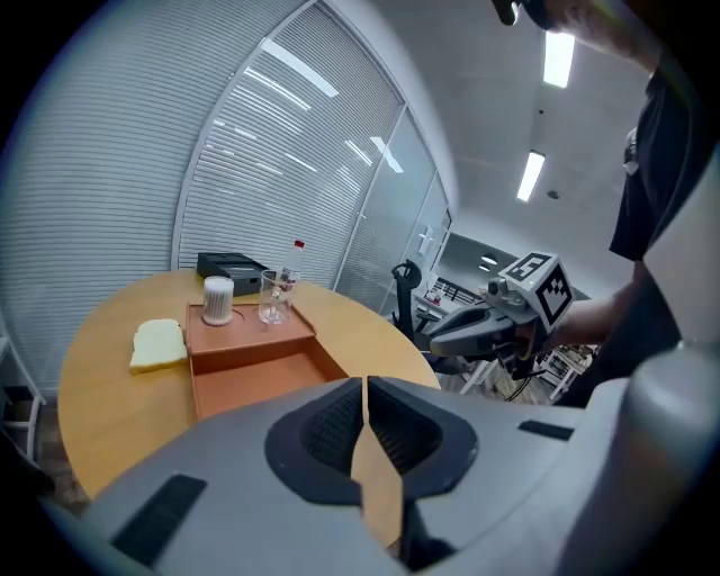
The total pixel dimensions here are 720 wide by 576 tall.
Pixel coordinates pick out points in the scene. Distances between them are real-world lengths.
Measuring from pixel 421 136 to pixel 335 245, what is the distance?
5.053 ft

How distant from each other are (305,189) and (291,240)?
310mm

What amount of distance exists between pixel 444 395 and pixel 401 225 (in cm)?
198.8

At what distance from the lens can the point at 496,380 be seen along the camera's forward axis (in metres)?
1.86

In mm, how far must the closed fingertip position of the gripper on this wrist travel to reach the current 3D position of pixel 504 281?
210

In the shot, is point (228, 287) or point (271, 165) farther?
point (271, 165)

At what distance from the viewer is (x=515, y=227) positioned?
109.41 inches

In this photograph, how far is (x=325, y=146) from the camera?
816 mm

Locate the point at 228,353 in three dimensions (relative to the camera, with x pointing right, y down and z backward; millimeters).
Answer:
(-220, 104, -224)

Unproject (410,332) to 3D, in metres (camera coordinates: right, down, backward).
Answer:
(0.333, 0.304, -1.172)

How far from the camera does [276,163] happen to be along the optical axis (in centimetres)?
67.8

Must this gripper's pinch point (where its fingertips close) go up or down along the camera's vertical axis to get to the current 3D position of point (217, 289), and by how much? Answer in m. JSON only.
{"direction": "up", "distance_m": 0.054}

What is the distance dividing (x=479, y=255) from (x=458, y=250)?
543mm

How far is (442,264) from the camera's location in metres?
4.03

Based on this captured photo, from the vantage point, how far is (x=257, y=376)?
25.9 centimetres

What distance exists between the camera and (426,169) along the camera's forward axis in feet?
5.73

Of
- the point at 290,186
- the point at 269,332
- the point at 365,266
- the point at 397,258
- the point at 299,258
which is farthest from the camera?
the point at 397,258

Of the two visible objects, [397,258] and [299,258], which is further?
[397,258]

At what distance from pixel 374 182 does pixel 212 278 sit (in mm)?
1360

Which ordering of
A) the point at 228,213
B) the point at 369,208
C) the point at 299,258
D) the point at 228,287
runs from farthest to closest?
the point at 369,208, the point at 228,213, the point at 299,258, the point at 228,287

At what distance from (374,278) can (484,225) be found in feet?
10.23

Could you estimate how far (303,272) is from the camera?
3.696 feet

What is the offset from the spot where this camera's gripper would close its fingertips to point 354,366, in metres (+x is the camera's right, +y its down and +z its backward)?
(-0.030, 0.141, -0.299)

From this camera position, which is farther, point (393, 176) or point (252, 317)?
point (393, 176)

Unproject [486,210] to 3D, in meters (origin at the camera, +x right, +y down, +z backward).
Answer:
(2.731, -1.766, -3.078)

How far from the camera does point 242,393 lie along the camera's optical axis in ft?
0.71

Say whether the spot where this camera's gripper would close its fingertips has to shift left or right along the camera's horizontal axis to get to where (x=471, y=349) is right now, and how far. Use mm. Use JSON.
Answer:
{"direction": "right", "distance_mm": 125}
